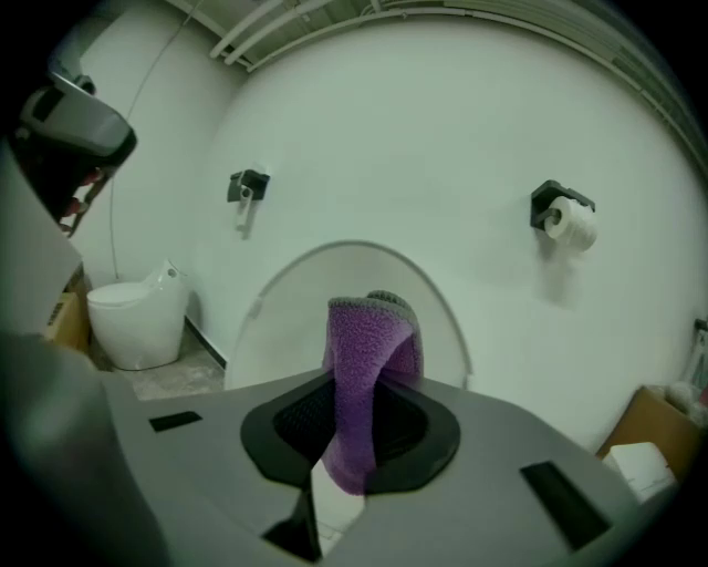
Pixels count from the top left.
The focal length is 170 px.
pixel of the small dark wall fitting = (249, 187)
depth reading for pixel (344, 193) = 0.487 metres.
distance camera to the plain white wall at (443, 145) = 0.369 metres.
